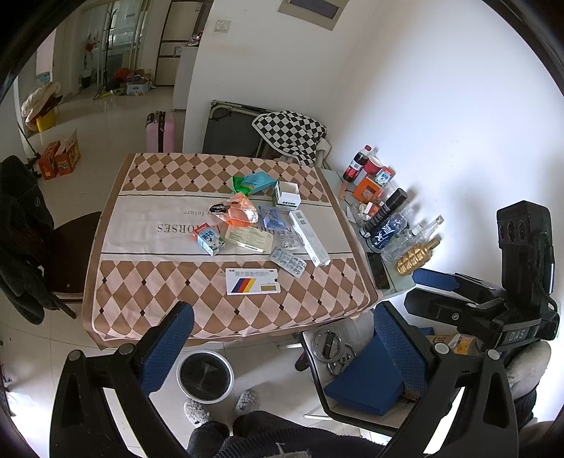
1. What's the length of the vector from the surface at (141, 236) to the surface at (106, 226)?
5.3 inches
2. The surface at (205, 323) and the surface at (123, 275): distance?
9.9 inches
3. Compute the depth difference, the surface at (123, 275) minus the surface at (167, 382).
-15.4 inches
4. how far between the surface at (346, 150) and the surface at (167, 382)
66.5 inches
